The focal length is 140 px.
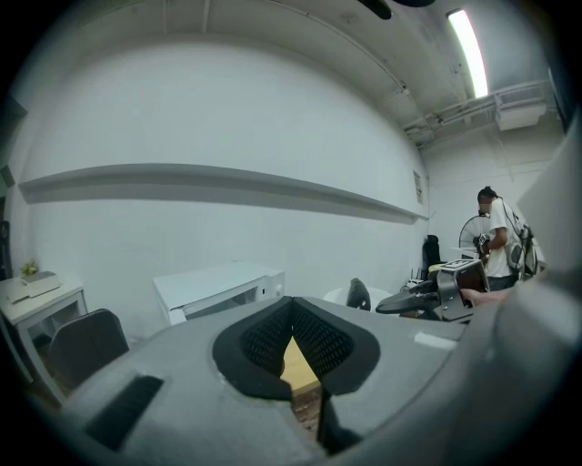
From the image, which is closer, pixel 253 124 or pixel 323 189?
pixel 253 124

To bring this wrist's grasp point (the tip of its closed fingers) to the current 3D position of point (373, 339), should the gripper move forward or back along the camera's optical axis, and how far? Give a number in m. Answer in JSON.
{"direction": "back", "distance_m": 0.061}

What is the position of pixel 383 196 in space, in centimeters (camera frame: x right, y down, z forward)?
(93.0, -36.8, 123.7)

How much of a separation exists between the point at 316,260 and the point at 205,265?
76.8 centimetres

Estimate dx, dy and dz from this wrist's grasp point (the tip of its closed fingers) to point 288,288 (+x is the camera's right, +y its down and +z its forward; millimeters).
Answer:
(-36, 347, 825)

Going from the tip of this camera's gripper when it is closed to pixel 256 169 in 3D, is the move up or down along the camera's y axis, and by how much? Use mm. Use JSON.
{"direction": "up", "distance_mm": 385}

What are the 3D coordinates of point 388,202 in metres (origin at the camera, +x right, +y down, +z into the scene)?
(1.037, -0.318, 1.290)

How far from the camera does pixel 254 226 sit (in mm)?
838

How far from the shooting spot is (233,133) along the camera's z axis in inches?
24.22

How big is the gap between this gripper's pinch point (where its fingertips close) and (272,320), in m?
0.037

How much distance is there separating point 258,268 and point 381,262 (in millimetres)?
1521

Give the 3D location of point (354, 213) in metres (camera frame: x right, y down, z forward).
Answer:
(0.593, -0.178, 1.251)

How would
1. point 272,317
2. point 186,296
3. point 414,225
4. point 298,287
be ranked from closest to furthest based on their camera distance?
point 272,317 < point 186,296 < point 298,287 < point 414,225

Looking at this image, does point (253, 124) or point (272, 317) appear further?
point (253, 124)

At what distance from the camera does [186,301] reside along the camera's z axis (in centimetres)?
27.8

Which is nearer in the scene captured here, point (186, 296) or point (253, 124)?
point (186, 296)

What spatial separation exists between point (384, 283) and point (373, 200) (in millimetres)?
1112

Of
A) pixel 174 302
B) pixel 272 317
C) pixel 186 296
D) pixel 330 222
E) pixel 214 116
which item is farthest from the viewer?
pixel 330 222

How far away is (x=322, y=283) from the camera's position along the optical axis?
1068mm

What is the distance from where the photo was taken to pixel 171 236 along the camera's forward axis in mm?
619

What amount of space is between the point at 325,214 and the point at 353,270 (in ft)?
2.070

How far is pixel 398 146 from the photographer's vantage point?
1557 mm

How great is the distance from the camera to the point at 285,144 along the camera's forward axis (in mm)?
751

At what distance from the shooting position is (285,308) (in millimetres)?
94

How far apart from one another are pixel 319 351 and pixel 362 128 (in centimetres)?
170.5

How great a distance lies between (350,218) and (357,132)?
85.9 centimetres

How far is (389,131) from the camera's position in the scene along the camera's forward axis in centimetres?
145.2
